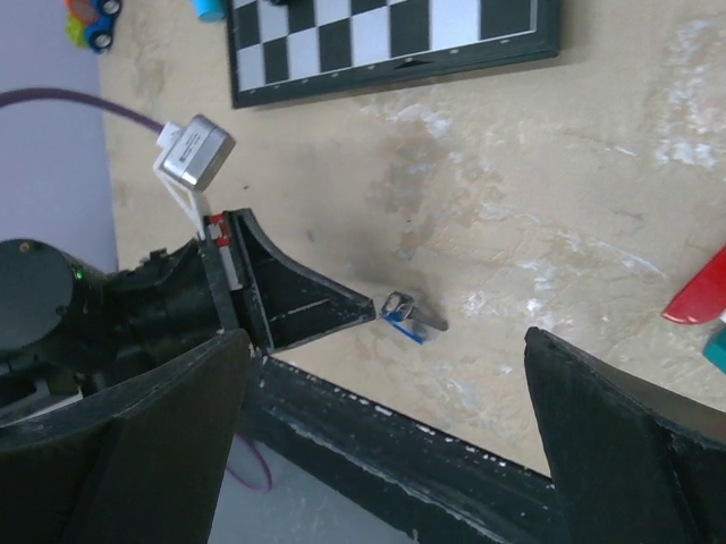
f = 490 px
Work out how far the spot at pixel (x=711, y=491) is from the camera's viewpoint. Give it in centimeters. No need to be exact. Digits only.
6
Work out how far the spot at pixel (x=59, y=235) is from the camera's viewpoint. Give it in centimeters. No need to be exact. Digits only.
77
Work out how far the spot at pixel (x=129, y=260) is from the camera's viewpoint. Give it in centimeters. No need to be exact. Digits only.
75
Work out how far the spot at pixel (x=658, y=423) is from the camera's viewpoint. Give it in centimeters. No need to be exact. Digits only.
8
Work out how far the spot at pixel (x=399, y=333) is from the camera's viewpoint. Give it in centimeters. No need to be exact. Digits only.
41
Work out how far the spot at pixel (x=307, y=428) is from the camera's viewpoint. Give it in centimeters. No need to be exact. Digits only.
51
